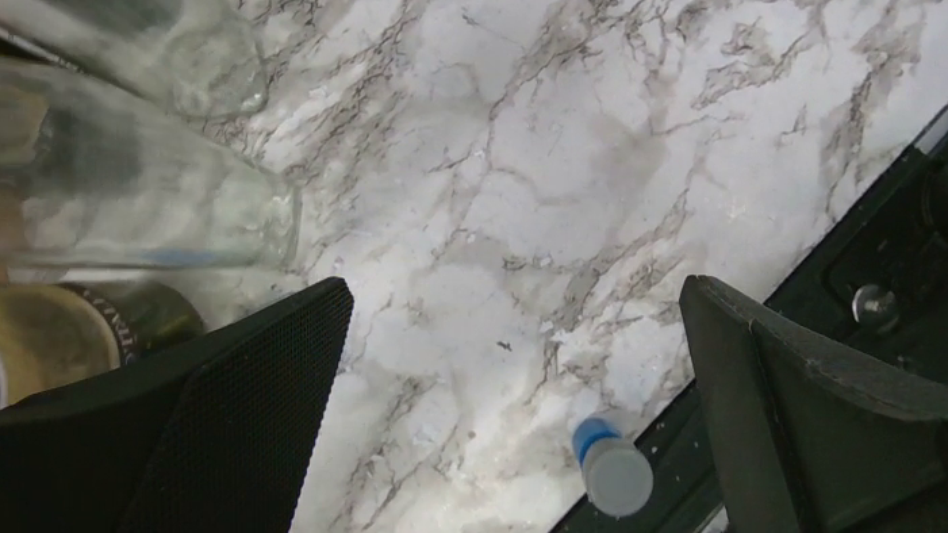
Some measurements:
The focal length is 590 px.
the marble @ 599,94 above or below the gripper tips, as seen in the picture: Above
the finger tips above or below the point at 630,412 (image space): Above
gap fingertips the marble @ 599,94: 0.233m
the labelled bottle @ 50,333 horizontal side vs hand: Left
